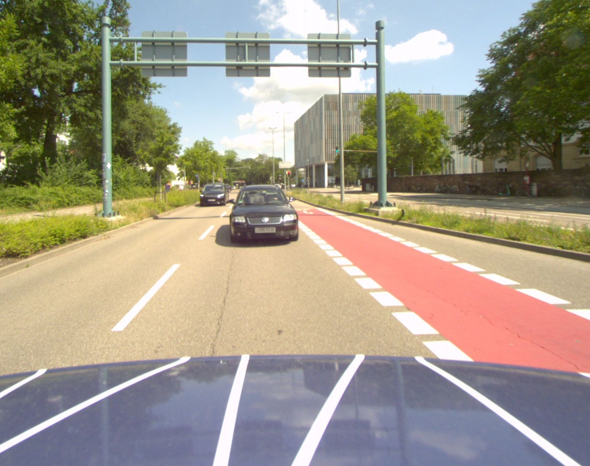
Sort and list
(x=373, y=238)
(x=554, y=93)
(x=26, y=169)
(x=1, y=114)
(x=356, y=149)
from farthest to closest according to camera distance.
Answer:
(x=356, y=149), (x=554, y=93), (x=26, y=169), (x=373, y=238), (x=1, y=114)

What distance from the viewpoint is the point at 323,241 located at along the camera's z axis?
9417 mm

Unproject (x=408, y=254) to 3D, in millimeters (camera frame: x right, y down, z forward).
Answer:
(2309, 407, 7727)

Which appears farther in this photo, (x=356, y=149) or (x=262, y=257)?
(x=356, y=149)

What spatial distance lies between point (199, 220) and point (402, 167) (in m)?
44.7

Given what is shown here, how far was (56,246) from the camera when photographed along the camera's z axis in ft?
25.3

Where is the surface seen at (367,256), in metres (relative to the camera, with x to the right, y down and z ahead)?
(1.46, 0.45, 7.68)

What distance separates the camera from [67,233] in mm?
8040

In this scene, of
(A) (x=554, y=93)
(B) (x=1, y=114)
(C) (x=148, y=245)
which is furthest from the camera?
(A) (x=554, y=93)

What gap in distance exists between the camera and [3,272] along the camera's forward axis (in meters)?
5.90

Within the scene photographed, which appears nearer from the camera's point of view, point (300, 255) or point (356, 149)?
point (300, 255)

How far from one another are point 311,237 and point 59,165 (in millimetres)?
20480

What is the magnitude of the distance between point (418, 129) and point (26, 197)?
4857 centimetres

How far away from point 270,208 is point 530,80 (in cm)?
2655

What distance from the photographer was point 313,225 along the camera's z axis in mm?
12606

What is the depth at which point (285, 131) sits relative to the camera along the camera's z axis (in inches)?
1966

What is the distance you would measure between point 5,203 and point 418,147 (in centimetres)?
5388

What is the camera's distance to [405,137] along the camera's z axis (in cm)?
5121

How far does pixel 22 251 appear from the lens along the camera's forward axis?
6415mm

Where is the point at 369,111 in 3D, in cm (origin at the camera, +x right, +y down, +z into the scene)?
(1216, -2062, 5743)

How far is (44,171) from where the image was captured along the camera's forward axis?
20.1 meters

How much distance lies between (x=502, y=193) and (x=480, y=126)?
24.3ft

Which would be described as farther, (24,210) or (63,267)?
(24,210)
